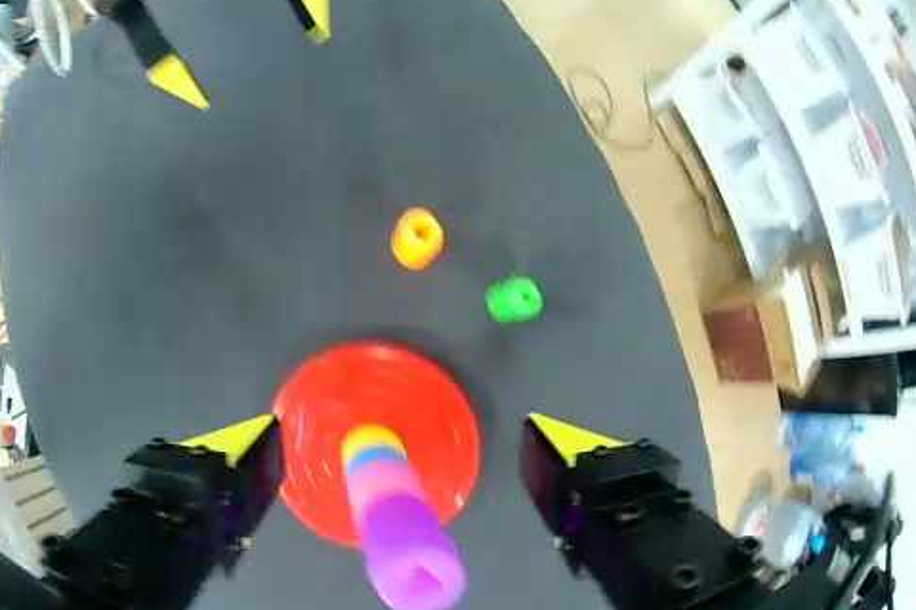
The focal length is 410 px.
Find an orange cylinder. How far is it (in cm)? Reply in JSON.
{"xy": [420, 233], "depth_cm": 30.0}
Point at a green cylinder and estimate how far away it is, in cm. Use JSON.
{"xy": [512, 300], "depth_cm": 30.5}
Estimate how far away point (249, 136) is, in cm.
33.3
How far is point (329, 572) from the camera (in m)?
0.287
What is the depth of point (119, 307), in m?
0.297
